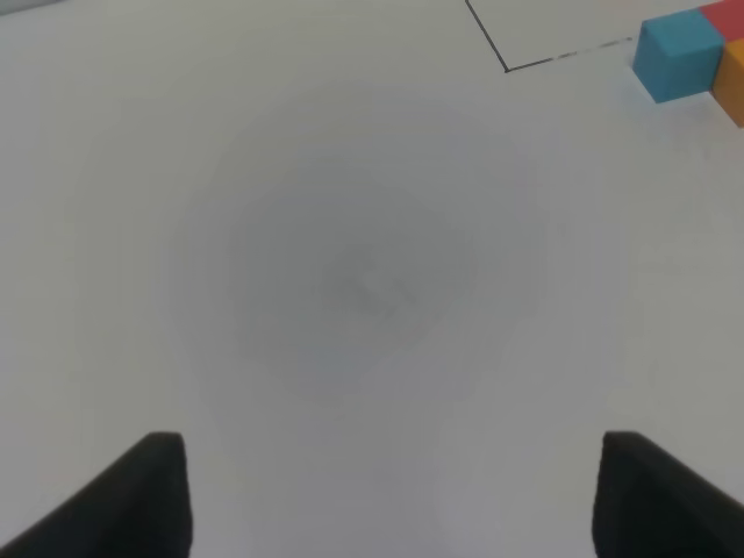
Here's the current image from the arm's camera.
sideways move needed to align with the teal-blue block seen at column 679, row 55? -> right: 17.6 cm
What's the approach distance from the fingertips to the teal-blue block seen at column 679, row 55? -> 33.7 cm
